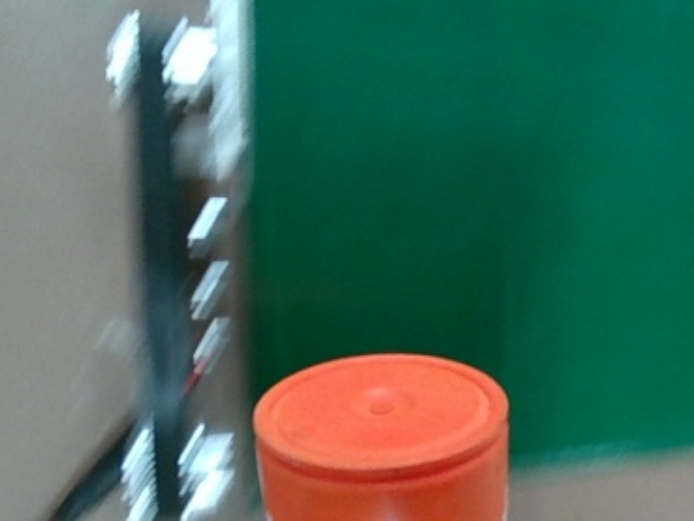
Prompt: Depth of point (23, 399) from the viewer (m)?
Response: 0.23 meters

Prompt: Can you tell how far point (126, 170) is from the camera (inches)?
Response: 9 inches

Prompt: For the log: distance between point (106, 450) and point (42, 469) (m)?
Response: 0.02 meters

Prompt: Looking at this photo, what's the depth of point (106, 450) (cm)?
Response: 24 centimeters

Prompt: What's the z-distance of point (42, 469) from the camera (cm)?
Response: 24 centimeters

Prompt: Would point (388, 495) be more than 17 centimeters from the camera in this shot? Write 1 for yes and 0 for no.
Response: 0

